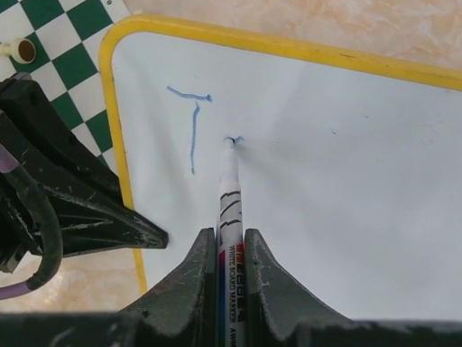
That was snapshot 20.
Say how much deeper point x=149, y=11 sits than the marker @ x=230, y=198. 257 millimeters
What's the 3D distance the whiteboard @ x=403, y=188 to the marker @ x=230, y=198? 90 millimeters
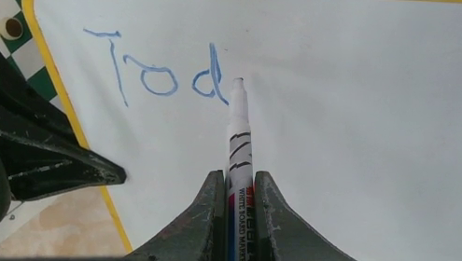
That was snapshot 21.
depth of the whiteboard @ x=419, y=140 204 millimeters
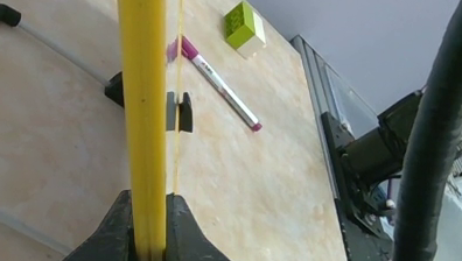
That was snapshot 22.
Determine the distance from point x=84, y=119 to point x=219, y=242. 135 millimeters
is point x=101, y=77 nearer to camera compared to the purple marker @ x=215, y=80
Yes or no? yes
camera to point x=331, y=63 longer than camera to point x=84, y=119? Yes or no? yes
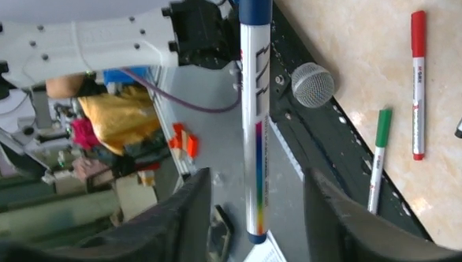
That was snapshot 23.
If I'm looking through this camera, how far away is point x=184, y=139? 850 millimeters
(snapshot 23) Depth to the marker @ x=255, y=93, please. 120 millimeters
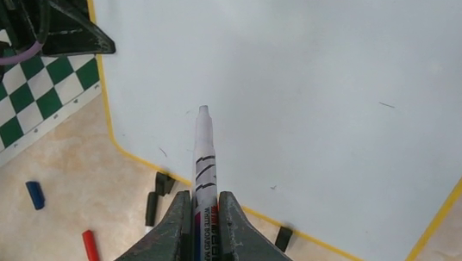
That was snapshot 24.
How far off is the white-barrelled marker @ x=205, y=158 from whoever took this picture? 153 millimeters
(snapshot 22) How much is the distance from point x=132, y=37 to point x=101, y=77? 307 millimeters
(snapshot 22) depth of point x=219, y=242 374 millimeters
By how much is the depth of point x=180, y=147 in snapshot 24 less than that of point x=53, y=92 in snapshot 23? 880 millimeters
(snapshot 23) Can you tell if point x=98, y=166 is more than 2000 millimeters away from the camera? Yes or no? yes
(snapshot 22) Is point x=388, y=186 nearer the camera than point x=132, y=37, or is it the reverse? point x=132, y=37
